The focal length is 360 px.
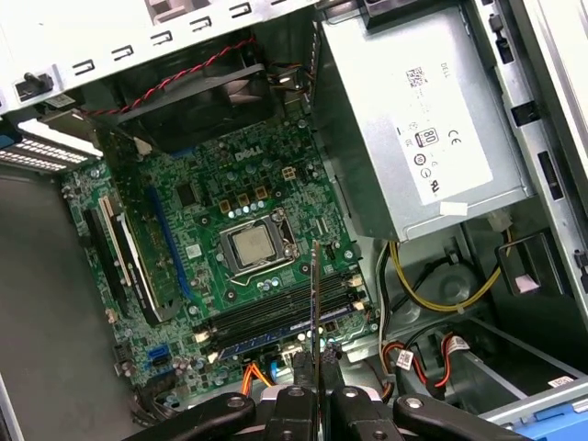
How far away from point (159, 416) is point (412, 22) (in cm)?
32.7

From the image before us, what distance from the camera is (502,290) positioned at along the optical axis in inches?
12.29

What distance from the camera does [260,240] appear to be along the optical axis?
340mm

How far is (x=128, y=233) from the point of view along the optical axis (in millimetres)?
275

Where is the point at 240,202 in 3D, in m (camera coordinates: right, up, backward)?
(-0.050, 0.020, -0.339)

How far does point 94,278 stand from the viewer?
34.6 cm

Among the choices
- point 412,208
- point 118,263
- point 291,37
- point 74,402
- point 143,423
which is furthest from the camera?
point 118,263

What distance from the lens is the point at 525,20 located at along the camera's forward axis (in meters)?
0.188

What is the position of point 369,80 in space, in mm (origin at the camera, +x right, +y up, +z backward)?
(43, 81, -204)

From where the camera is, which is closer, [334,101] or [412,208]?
[412,208]

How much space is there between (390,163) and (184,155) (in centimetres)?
21.5

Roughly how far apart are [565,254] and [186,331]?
0.998 feet

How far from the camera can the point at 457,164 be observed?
0.204m

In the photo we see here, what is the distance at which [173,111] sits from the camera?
8.72 inches

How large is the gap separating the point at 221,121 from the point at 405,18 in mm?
139

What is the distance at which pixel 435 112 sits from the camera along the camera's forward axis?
0.669 feet

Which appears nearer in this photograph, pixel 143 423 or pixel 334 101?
pixel 334 101

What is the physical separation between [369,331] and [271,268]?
0.111 m

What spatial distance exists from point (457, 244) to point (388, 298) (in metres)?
0.087

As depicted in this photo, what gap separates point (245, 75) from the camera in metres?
0.204

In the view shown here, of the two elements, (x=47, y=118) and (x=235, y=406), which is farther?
(x=47, y=118)

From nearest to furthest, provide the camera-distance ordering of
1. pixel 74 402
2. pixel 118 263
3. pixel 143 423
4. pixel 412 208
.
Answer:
pixel 412 208
pixel 74 402
pixel 143 423
pixel 118 263

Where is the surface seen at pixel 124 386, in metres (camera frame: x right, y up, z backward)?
(-0.158, -0.151, -0.336)
